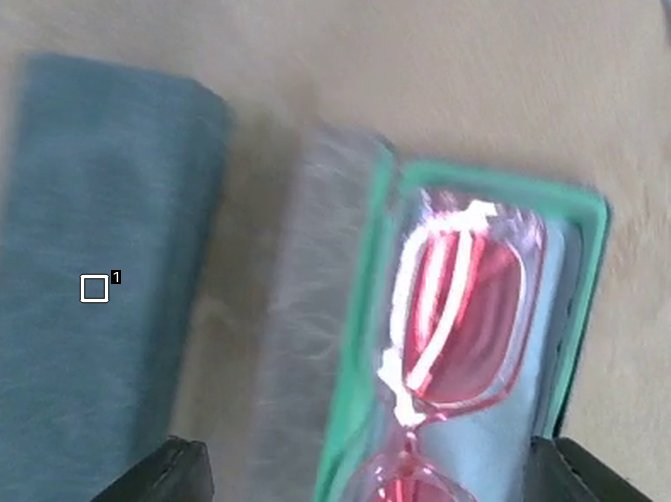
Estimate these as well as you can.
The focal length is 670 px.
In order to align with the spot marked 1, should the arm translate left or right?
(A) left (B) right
A
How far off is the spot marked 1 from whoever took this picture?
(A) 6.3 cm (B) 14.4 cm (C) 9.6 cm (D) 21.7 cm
D
